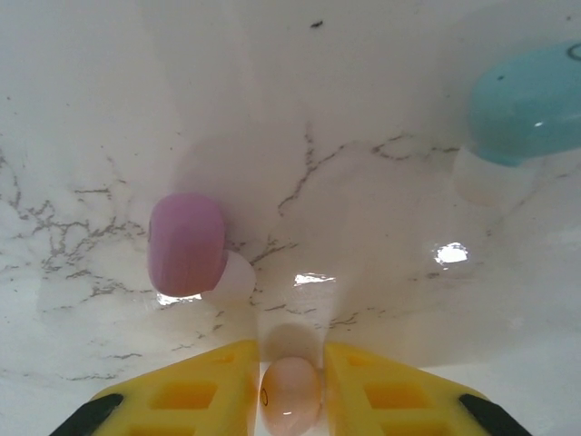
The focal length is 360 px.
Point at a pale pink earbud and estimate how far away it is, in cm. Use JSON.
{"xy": [290, 400], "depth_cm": 8.6}
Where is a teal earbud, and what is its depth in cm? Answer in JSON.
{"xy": [531, 100], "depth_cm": 4.8}
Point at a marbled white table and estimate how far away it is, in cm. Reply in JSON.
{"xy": [363, 73], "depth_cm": 6.0}
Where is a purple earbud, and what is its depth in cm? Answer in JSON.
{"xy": [186, 241], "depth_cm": 6.5}
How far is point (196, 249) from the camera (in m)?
0.066
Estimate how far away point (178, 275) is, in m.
0.066
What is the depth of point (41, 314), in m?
0.096
